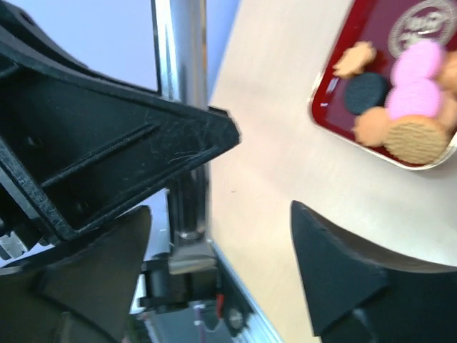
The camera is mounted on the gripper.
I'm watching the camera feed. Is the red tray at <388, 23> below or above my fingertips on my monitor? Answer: above
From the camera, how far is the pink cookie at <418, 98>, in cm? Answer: roughly 23.3 cm
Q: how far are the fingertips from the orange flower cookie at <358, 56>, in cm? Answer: roughly 24.7 cm
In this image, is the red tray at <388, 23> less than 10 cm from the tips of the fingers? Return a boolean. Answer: false
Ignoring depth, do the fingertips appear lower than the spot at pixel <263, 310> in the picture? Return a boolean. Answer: false
